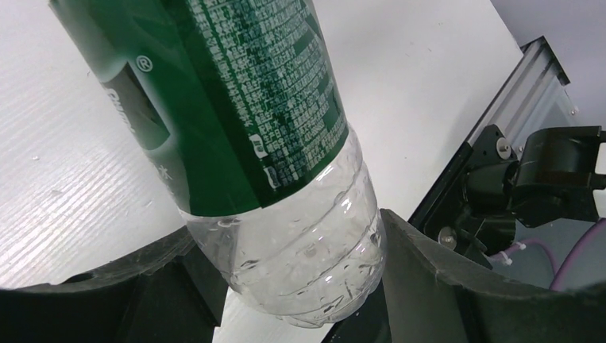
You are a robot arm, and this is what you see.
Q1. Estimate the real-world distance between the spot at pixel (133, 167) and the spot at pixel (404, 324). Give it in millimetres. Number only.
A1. 247

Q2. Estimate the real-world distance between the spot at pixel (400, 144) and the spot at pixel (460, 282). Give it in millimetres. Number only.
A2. 339

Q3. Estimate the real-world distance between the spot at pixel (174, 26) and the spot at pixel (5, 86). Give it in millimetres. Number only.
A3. 264

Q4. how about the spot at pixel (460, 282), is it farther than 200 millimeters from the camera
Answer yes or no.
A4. No.

